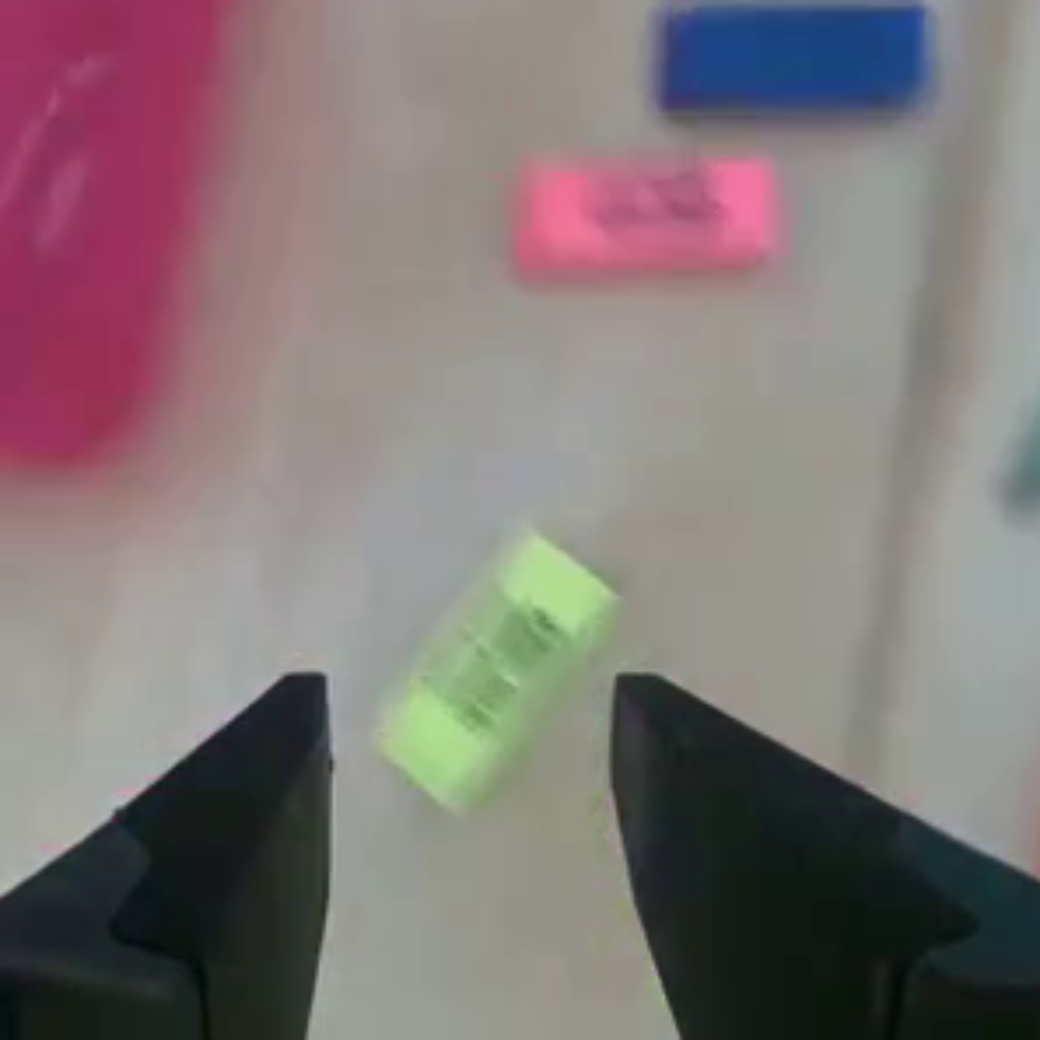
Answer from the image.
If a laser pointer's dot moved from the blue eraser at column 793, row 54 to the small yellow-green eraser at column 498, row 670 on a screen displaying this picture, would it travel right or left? left
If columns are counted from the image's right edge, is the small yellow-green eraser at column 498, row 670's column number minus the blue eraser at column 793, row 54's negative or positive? positive
